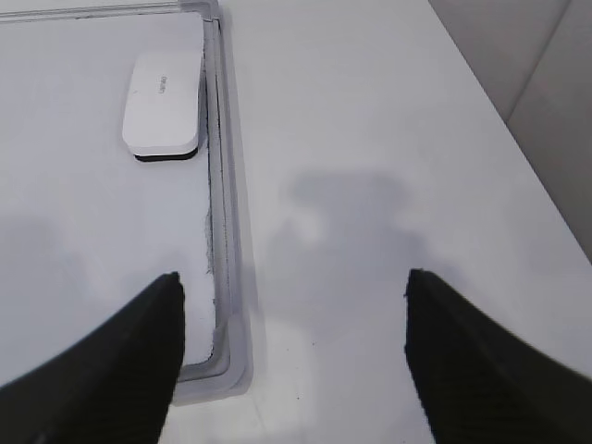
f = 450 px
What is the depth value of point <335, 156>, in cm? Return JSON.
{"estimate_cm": 41.7}
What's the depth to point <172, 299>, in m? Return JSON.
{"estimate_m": 0.109}
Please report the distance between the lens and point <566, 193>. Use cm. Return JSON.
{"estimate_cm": 54.1}
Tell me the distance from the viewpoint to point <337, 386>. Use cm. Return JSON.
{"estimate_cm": 29.6}
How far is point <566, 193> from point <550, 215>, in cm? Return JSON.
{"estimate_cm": 19.1}
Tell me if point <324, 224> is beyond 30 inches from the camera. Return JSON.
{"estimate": false}
